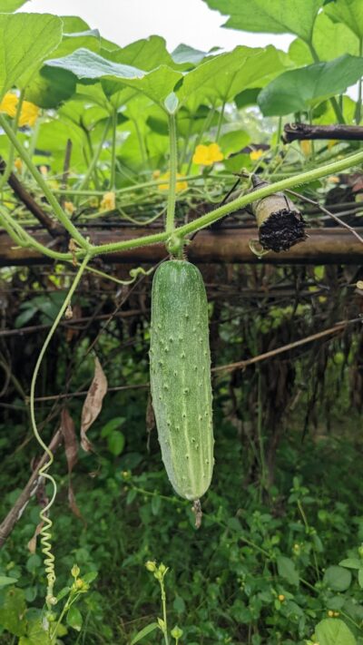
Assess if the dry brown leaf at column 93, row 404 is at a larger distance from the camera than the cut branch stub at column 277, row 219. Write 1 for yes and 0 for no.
1
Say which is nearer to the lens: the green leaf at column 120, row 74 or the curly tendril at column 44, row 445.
The green leaf
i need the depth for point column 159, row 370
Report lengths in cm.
54.6 centimeters
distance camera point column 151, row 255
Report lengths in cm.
71.1 centimeters
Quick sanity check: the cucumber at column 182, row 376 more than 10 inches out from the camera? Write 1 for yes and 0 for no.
1
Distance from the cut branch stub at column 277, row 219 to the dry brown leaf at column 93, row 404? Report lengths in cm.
23.3 centimeters
